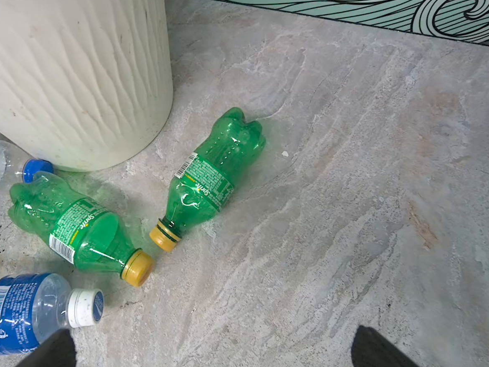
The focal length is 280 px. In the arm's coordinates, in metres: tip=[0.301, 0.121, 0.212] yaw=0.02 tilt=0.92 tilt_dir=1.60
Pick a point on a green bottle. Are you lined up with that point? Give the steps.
Green bottle: at (207, 176)
Going straight down, the gripper lands at: (210, 333)
Error right in the image ~ -0.001 m
Error up in the image ~ 0.133 m
Image right, in the arm's axes = (cos(yaw), sin(yaw)) = (cos(0.02), sin(0.02)) = (1.000, 0.020)
Image up, in the arm's axes = (-sin(yaw), cos(yaw)) = (-0.020, 1.000)
Move = error right * image right + error up * image up = -0.001 * (1.000, 0.020) + 0.133 * (-0.020, 1.000) = (-0.004, 0.133) m
Goal = tip + move = (0.301, 0.121) + (-0.004, 0.133) = (0.297, 0.254) m
Length of the move = sqrt((-0.004)**2 + 0.133**2) = 0.133 m
Lined up (within 0.02 m)? 0.133 >= 0.02, so no
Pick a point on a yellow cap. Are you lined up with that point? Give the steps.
Yellow cap: at (138, 268)
Going straight down, the gripper lands at: (210, 333)
Error right in the image ~ -0.066 m
Error up in the image ~ 0.052 m
Image right, in the arm's axes = (cos(yaw), sin(yaw)) = (cos(0.02), sin(0.02)) = (1.000, 0.020)
Image up, in the arm's axes = (-sin(yaw), cos(yaw)) = (-0.020, 1.000)
Move = error right * image right + error up * image up = -0.066 * (1.000, 0.020) + 0.052 * (-0.020, 1.000) = (-0.067, 0.051) m
Goal = tip + move = (0.301, 0.121) + (-0.067, 0.051) = (0.234, 0.172) m
Length of the move = sqrt((-0.067)**2 + 0.051**2) = 0.084 m
Lined up (within 0.02 m)? 0.084 >= 0.02, so no
